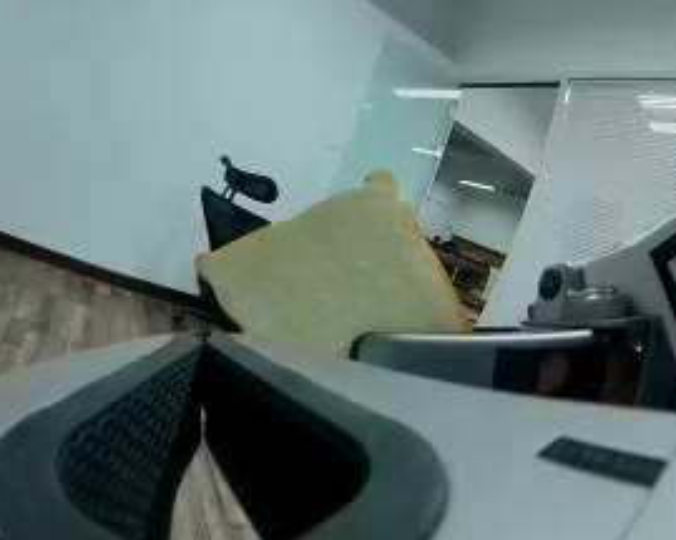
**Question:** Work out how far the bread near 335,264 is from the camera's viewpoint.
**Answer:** 0.18 m.

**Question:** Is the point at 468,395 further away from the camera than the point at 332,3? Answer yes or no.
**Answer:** No.

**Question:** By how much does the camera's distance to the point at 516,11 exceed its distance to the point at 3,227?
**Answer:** 0.87 m.

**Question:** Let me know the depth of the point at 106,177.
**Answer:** 1.90 m.

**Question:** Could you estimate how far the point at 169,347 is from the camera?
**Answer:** 0.10 m.

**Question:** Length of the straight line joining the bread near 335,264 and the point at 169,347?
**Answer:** 0.10 m.

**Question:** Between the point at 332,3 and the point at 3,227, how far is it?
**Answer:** 2.66 m.

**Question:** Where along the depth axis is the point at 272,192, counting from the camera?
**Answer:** 1.74 m.

